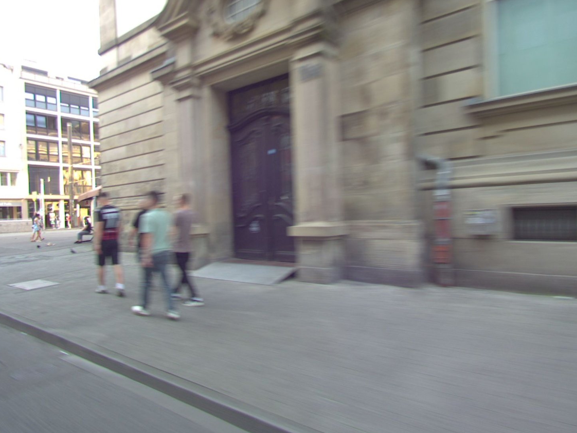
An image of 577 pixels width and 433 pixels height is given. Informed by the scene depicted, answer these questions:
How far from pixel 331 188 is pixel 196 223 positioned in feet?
7.94

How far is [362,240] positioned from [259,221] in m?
2.70

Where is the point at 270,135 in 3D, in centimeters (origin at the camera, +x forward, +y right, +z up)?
(855, -40, 171)

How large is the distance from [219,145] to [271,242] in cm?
247

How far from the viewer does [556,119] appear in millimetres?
5868

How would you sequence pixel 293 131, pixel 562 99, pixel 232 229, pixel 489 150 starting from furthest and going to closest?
pixel 232 229, pixel 293 131, pixel 489 150, pixel 562 99

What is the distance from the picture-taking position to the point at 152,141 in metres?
13.0

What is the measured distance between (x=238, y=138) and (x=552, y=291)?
6523 mm

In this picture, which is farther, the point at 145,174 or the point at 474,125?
the point at 145,174

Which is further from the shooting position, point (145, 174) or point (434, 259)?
point (145, 174)

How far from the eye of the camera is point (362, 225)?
22.5ft

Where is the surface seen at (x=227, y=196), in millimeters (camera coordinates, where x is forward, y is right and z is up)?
(9157, -1423, 465)

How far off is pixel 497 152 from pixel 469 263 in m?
1.71

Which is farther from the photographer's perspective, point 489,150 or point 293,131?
point 293,131

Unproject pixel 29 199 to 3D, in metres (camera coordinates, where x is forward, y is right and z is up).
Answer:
(47.62, -32.52, 2.06)

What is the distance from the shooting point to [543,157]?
5.88 m

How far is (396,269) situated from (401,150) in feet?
6.07

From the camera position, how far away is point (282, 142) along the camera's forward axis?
329 inches

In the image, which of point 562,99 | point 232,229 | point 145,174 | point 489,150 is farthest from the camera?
point 145,174

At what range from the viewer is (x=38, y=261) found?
13.0m

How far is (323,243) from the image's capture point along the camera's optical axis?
6731 millimetres

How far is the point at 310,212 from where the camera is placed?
22.8 feet

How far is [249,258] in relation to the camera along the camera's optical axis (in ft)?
29.5
